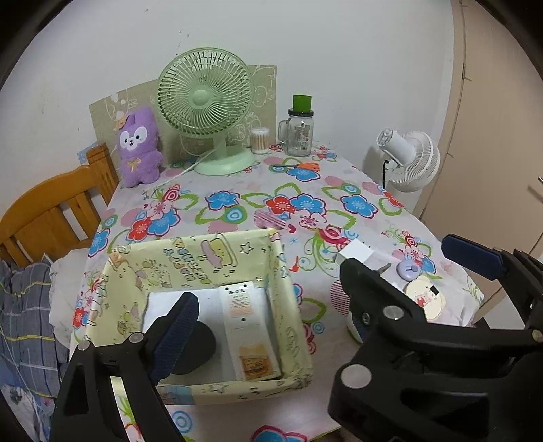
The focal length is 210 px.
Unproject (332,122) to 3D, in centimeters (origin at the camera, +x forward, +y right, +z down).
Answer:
(68.2, 22.2, -43.5)

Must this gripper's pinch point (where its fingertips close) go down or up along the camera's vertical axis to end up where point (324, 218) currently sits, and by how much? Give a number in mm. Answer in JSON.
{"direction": "up", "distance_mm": 72}

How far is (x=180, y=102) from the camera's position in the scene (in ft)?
1.081

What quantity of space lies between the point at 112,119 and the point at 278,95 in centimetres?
52.9

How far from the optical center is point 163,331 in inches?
3.00

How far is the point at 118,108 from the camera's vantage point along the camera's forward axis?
394mm

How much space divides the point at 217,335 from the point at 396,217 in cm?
39.7

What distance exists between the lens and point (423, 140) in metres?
0.618

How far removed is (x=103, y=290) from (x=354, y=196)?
1.557 feet

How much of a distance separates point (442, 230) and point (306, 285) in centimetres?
129.8

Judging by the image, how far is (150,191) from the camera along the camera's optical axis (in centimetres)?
44.6

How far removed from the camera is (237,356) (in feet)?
0.593

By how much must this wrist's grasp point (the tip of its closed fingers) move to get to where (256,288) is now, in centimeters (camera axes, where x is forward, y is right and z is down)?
(11.7, -2.1, 2.6)

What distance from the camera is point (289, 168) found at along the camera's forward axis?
20.80 inches

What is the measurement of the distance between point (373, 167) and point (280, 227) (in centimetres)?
79.1

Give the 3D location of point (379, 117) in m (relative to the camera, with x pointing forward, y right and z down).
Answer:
(0.712, 0.458, -0.521)

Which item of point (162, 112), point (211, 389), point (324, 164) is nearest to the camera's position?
point (211, 389)

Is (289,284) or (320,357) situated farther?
(320,357)

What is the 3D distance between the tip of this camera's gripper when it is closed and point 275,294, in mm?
63

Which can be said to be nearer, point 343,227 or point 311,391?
point 311,391

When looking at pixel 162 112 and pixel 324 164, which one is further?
pixel 324 164

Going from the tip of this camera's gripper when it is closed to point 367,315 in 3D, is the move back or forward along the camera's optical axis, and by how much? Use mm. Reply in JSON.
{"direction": "back", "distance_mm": 69}

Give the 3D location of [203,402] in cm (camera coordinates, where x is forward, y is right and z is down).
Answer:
(10.2, -4.7, 11.0)

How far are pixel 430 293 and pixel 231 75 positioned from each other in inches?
20.72

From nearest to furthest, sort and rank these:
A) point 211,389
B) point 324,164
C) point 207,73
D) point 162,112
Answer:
point 211,389
point 207,73
point 162,112
point 324,164

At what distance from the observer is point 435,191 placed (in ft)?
3.299

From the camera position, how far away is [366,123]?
72.2 centimetres
